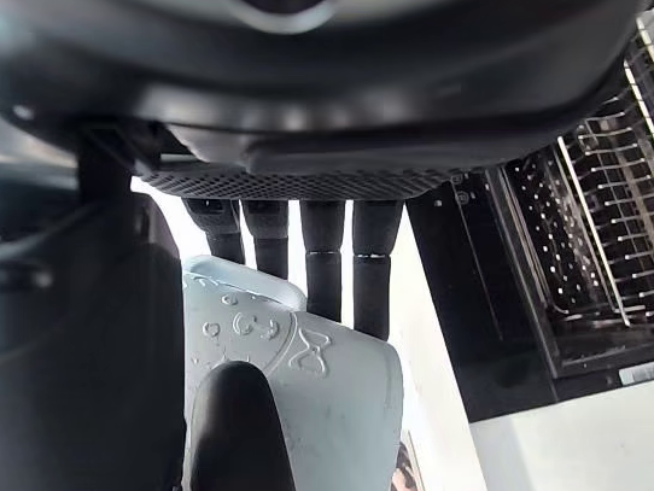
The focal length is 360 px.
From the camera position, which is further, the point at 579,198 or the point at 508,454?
the point at 579,198

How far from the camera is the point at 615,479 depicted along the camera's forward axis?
31.9 cm

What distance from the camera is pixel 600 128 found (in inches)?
17.14

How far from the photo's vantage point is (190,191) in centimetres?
8.6

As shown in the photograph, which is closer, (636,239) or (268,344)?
(268,344)

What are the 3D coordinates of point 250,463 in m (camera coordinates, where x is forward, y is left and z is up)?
(0.070, 0.015, -0.043)

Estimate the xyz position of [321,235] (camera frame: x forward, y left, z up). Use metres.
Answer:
(0.139, 0.002, 0.003)

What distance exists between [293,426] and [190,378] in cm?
3.3

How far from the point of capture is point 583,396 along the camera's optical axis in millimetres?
334

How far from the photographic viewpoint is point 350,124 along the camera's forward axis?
56mm

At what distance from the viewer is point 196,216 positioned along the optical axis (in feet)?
0.412

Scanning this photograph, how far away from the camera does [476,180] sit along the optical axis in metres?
0.394

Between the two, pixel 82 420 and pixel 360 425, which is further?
pixel 360 425

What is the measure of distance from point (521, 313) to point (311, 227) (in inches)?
11.76

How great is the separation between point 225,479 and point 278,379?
42 millimetres

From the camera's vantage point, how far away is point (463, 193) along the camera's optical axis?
0.390 metres

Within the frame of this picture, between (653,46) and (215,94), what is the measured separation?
0.596m

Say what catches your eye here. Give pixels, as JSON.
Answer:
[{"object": "embossed cup", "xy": [319, 372]}, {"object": "rack", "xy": [615, 215]}]
